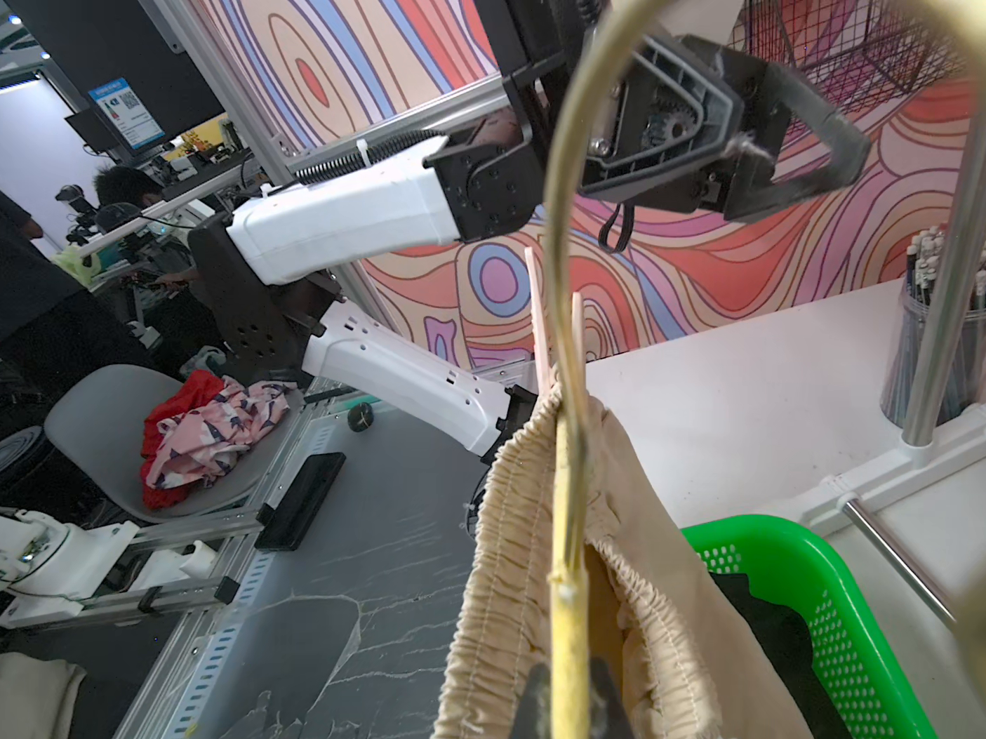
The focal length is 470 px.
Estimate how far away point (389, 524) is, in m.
0.667
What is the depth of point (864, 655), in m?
0.317
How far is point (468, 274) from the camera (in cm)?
74.5
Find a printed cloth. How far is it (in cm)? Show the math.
Location: (210, 434)
Edge pixels: (200, 405), (236, 459)
Size in pixels = √((236 − 200)² + (459 − 405)²) = 65 px
True size ≈ 13.4 cm
Distance = focal length × true size / size in pixels = 470 × 13.4 / 65 = 96.9 cm
